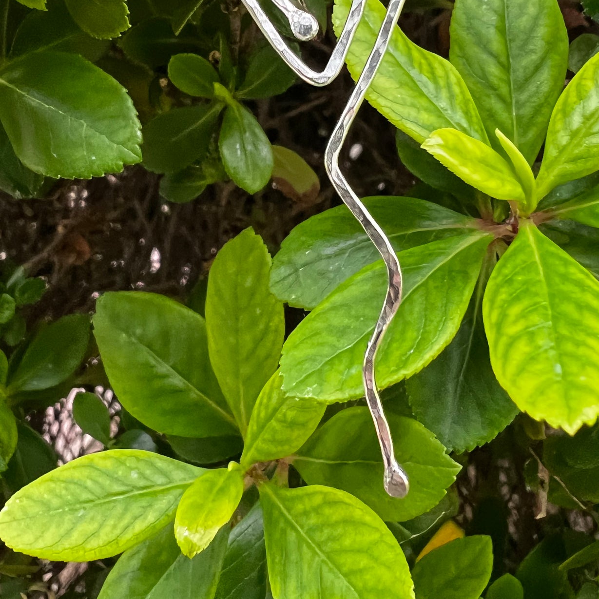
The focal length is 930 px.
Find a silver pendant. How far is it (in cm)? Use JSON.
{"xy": [356, 99], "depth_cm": 11.5}
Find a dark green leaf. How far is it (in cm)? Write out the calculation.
Pixel: (365, 467)
Edges: (303, 446), (454, 480)
Size in the image = sqrt((454 - 303)^2 + (480 - 446)^2) = 155 px
True size ≈ 2.4 cm
Depth = focal length * true size / size in the image = 930 * 2.4 / 155 = 14.4 cm
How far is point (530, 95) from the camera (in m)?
0.146
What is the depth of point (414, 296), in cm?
12.8
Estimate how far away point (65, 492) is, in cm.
13.8
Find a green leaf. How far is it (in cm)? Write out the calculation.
Pixel: (358, 317)
Edges: (284, 388), (489, 241)
Size in the image = sqrt((489 - 284)^2 + (388 - 241)^2) = 252 px
True size ≈ 3.4 cm
Depth = focal length * true size / size in the image = 930 * 3.4 / 252 = 12.5 cm
